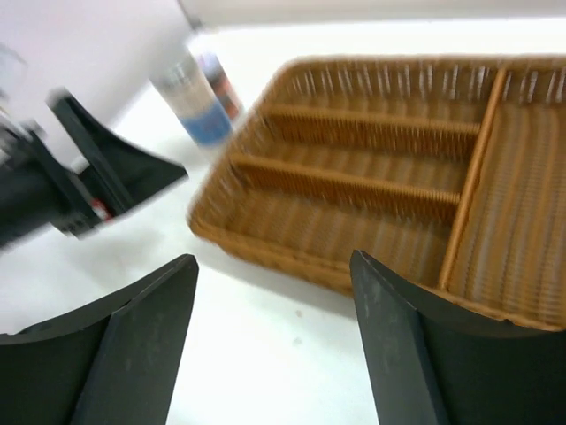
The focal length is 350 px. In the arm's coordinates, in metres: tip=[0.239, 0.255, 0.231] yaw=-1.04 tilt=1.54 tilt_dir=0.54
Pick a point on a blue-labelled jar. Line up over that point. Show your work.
Blue-labelled jar: at (190, 102)
Where the gripper would land: (359, 376)
Gap right in the image ≈ -0.144 m
Gap up in the image ≈ 0.298 m
Image right, in the arm's axes = (cos(yaw), sin(yaw)) = (cos(-1.04), sin(-1.04)) = (0.506, -0.862)
Image up, in the arm's axes = (-sin(yaw), cos(yaw)) = (0.862, 0.506)
Move = gap right × image right + gap up × image up = -0.144 × (0.506, -0.862) + 0.298 × (0.862, 0.506) = (0.184, 0.275) m
Target = tip + move = (0.239, 0.255) + (0.184, 0.275) = (0.423, 0.530) m
Length of the move = √(0.184² + 0.275²) = 0.331 m
Lined up before the move (within 0.02 m)? 0.331 ≥ 0.02, so no
